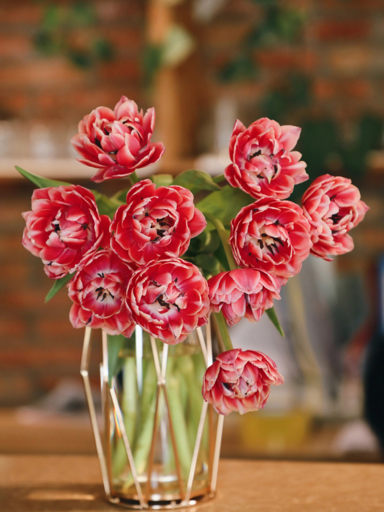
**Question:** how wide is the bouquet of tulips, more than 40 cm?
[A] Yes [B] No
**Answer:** B

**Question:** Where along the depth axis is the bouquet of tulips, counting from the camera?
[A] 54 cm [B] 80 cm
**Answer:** B

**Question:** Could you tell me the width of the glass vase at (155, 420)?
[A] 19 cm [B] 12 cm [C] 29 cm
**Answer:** B

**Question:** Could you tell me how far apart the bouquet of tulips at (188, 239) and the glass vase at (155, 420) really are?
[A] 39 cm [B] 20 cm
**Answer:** B

